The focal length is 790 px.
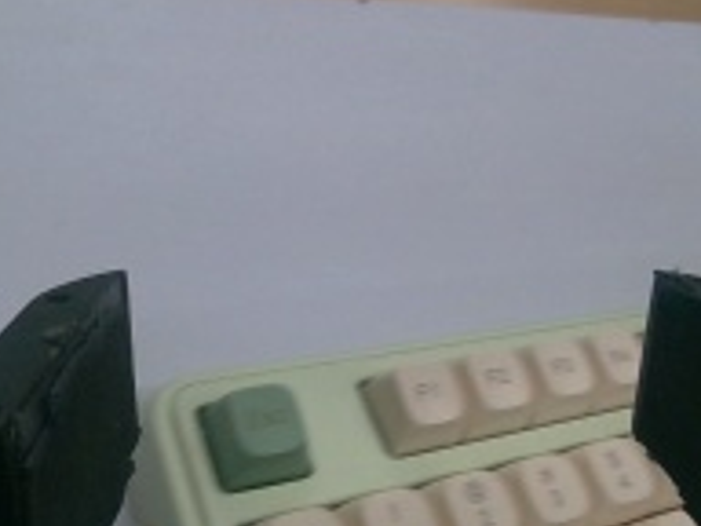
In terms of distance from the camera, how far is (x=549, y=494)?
6.36 inches

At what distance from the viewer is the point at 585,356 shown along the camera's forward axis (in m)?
0.194

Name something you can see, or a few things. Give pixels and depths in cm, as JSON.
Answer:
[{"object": "keyboard", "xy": [556, 494], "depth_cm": 16.2}, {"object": "tabletop", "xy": [78, 111], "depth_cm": 27.2}]

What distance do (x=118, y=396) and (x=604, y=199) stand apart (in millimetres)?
270

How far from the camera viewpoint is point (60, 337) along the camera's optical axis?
0.268 feet

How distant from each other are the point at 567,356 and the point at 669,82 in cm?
29.4

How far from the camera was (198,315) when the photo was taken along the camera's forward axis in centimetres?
21.7

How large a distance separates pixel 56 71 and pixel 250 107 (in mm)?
71

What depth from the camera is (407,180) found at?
0.295 metres

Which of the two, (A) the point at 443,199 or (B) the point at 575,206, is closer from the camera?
(A) the point at 443,199

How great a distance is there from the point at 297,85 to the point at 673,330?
246 mm

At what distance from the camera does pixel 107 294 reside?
0.093 m

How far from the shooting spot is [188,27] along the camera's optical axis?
335 millimetres

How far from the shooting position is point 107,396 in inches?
3.47

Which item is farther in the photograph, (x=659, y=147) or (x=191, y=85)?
(x=659, y=147)

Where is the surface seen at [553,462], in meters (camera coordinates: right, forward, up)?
(0.043, 0.167, -0.042)

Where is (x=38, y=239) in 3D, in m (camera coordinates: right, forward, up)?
(-0.089, 0.222, 0.007)

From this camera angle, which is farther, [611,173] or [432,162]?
[611,173]
